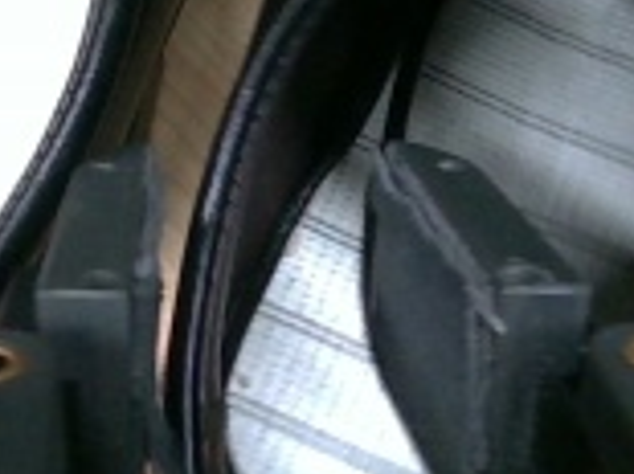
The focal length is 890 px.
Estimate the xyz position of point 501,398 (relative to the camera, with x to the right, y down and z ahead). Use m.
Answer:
(0.014, 0.013, 0.076)

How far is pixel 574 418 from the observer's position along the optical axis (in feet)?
0.240

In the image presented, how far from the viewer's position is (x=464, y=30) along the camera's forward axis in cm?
15.4

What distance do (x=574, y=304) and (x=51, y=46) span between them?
0.108 m

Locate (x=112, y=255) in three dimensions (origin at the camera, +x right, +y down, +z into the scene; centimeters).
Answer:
(-1.8, 0.2, 7.5)

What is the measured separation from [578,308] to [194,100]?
0.104 m

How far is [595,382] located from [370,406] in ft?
0.301

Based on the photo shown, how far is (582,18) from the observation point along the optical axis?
6.16 inches

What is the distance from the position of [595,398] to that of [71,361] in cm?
4.0

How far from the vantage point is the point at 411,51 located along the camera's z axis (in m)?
0.151

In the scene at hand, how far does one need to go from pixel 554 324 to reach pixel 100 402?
37mm

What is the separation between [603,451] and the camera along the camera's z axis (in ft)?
0.221

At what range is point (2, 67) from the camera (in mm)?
149

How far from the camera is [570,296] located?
2.91 inches

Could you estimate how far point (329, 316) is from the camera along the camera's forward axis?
159 millimetres

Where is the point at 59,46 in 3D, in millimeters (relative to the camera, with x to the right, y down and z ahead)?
(-45, -33, 150)

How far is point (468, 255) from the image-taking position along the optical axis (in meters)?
0.078
